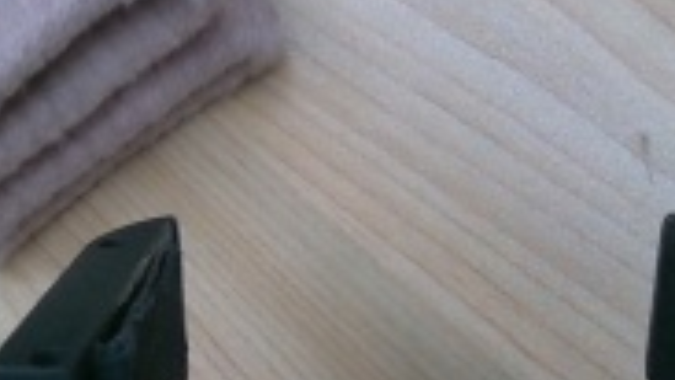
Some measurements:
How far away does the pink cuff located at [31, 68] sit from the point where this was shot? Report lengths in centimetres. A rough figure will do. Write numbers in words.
fifteen centimetres
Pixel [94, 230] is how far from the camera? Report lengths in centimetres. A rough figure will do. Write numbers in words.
sixteen centimetres
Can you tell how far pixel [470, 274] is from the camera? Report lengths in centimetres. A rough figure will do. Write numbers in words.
fifteen centimetres
